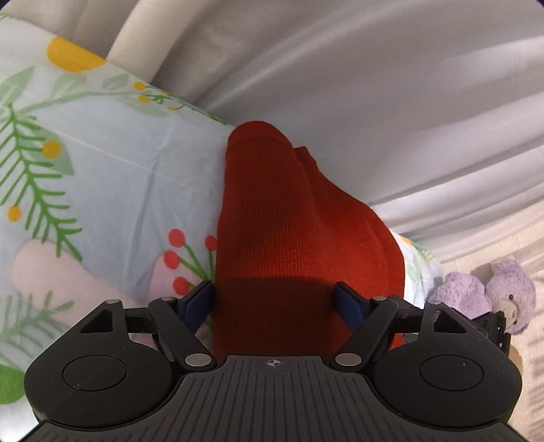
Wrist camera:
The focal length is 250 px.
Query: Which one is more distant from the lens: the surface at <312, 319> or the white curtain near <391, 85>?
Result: white curtain near <391, 85>
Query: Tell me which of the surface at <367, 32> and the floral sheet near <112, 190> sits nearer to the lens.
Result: floral sheet near <112, 190>
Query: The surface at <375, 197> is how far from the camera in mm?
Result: 451
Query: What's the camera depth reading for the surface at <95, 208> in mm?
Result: 121
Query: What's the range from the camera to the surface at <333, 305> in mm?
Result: 131
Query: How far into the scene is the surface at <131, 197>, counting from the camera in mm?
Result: 139
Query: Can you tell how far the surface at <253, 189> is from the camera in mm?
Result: 150
